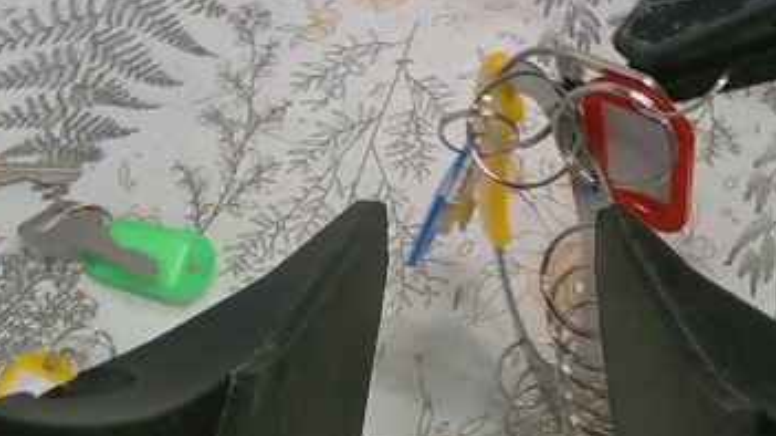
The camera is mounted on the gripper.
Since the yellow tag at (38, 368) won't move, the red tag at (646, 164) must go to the left in the image to meet it.
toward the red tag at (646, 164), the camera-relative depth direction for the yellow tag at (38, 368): closer
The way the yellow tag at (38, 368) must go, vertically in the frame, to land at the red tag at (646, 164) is up.
